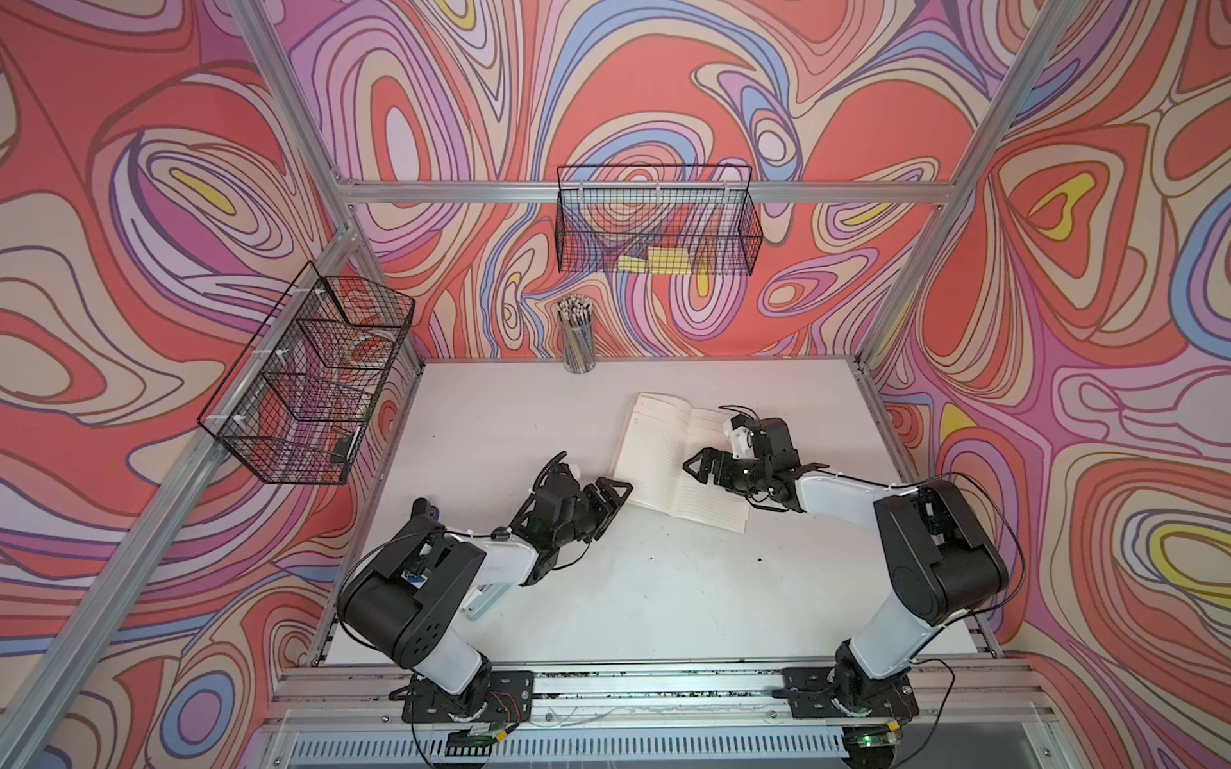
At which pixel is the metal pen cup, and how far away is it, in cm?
(576, 321), 107.7 cm
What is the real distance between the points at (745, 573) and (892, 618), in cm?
33.2
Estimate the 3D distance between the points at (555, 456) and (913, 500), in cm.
47.6
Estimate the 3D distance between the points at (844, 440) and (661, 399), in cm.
42.8
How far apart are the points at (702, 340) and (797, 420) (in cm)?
31.2
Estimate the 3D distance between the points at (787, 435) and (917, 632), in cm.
32.0
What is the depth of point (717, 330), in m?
1.20
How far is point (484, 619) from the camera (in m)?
0.83
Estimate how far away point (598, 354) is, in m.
1.25
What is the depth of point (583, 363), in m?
1.17
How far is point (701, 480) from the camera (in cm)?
85.4
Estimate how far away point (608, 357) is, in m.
1.26
